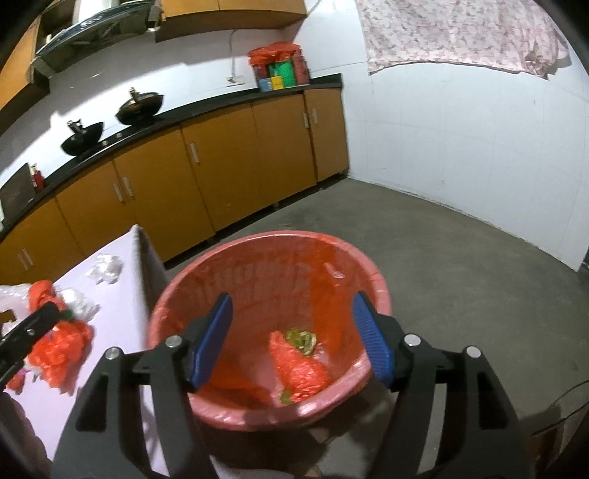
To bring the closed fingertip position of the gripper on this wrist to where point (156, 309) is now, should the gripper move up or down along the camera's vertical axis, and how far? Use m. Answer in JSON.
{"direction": "down", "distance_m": 0.051}

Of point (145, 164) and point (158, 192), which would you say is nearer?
point (145, 164)

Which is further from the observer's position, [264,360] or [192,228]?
[192,228]

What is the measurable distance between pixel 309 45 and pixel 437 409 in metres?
2.257

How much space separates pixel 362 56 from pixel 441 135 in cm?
73.9

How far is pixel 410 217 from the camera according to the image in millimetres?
1186

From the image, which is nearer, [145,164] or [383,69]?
[145,164]

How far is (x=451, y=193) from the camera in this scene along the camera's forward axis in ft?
3.693

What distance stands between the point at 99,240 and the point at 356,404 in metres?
1.252

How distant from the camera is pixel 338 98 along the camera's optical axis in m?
1.395

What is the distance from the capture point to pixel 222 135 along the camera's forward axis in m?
1.065

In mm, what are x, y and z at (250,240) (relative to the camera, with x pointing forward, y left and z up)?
(344, 66, 0)

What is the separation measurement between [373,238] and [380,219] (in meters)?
0.185

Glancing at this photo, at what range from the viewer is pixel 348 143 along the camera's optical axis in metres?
1.609

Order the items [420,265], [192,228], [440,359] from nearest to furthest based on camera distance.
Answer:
1. [440,359]
2. [420,265]
3. [192,228]

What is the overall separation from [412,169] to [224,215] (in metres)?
1.221

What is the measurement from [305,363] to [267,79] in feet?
5.833

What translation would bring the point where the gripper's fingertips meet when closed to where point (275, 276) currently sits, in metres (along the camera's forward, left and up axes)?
(0.246, 0.030, -0.024)

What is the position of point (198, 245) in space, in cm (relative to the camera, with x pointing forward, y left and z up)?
(127.7, 56.7, -3.3)

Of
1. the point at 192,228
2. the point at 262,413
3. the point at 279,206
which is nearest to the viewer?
the point at 262,413

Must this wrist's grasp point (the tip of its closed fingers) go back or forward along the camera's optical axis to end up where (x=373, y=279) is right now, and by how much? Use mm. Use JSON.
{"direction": "forward", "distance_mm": 106}

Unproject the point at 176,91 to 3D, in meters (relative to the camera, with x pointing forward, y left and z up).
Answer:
(1.210, 0.837, 1.067)

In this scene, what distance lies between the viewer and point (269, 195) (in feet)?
4.560

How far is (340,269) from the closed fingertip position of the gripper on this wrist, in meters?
0.186

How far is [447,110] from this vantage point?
886 millimetres

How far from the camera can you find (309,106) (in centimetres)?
128.4

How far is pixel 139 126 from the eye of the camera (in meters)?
0.964
